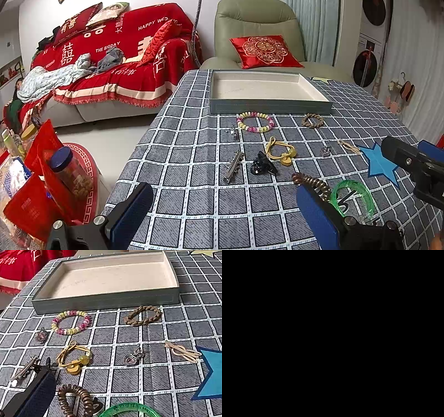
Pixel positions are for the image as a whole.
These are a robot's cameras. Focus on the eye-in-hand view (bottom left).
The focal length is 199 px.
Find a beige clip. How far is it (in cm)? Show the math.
Pixel: (182, 350)
Edge pixels: (164, 345), (199, 359)
Size in pixels = √((199 − 164)² + (359 − 345)²) = 38 px
Real size ≈ 5.5 cm
Depth = focal length × real size / size in pixels = 199 × 5.5 / 38 = 28.8 cm
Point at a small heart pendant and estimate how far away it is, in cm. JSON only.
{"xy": [133, 357], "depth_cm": 27.2}
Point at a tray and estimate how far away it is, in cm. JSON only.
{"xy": [105, 296], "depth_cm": 35.4}
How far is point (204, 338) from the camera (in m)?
0.291
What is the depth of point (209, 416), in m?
0.193
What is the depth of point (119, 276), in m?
0.477
